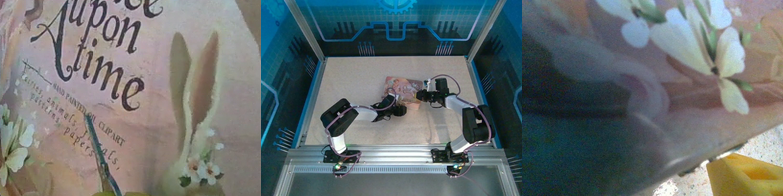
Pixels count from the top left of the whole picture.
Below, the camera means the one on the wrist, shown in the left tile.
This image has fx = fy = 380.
more remote of the key located at (102, 161) and the pink tin located at (241, 31): the key
real distance the pink tin located at (241, 31) to the surface at (56, 107): 7.7cm
Euclidean the surface at (203, 78)–the key located at (102, 161): 4.4cm
